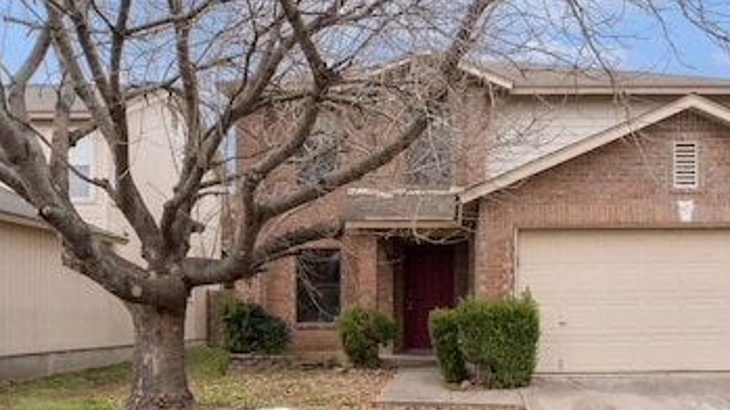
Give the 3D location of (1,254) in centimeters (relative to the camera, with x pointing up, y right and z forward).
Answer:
(-75, -559, 1454)

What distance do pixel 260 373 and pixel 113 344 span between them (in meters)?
4.51

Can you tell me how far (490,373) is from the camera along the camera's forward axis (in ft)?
37.5

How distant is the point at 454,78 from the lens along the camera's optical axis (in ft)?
26.5

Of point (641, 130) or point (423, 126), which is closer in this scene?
point (423, 126)

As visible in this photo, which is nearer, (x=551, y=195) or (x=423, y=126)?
(x=423, y=126)

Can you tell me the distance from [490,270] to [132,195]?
517 cm

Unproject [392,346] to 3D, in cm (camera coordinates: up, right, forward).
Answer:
(-257, 51, 1649)

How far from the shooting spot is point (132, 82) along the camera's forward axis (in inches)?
360

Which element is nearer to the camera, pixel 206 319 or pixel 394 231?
pixel 394 231

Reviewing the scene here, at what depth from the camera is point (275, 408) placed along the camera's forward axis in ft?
34.2

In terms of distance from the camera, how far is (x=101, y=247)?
8.93 meters

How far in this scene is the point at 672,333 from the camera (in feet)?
39.4

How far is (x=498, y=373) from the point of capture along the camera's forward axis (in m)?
11.3

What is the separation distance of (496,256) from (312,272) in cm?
557

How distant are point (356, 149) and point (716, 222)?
5295 millimetres

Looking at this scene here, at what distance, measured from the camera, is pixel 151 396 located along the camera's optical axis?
9.40 metres

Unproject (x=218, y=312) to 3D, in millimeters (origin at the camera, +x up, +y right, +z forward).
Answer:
(-2078, -2805, 17860)

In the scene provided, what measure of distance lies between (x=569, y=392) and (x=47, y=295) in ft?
30.6

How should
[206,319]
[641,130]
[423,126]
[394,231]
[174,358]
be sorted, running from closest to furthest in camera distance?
1. [423,126]
2. [174,358]
3. [641,130]
4. [394,231]
5. [206,319]

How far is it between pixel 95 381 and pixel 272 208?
7.42 meters

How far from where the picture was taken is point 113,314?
729 inches

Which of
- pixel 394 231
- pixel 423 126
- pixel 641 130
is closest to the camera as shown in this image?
pixel 423 126
